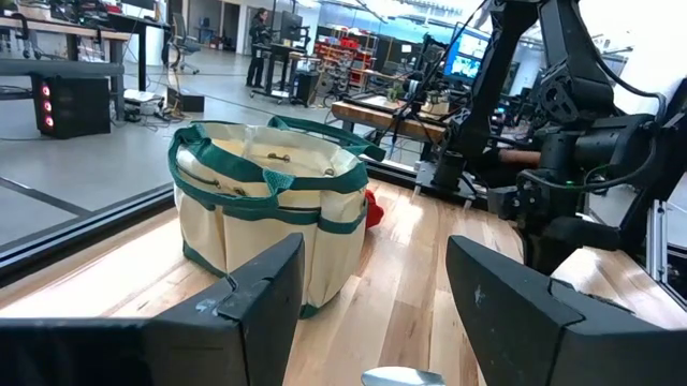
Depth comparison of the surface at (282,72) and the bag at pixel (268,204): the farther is the surface at (282,72).
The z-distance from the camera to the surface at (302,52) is 15 ft.
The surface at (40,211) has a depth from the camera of 6 ft.
